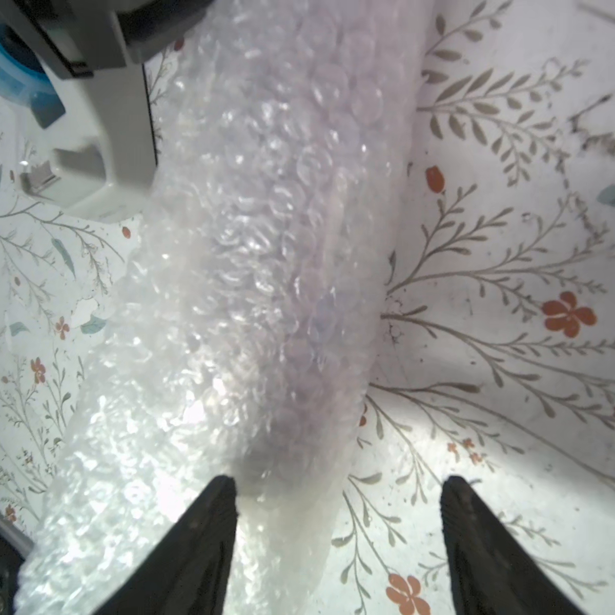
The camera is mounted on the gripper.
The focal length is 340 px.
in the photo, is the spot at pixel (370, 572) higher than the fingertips no
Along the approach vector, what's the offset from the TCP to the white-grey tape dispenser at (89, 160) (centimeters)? 11cm
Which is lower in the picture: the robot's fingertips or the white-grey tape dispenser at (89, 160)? the robot's fingertips
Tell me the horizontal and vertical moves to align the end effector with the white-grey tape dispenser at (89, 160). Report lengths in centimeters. 12cm to the left, then 7cm up
